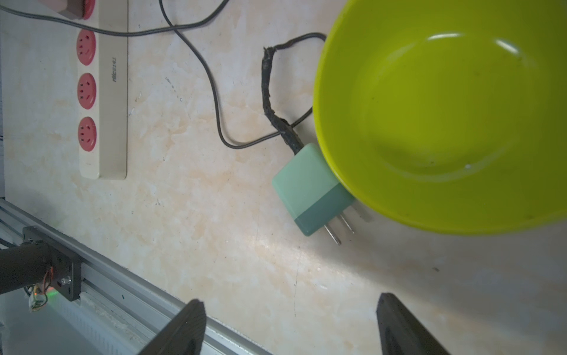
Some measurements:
Operator: Point to a plug, then give the depth in centimeters.
Robot: x=309, y=187, 13 centimeters
Operator: What's the depth of the bowl seen at x=429, y=123 in this frame? In centimeters, please.
Robot: ~11 centimeters
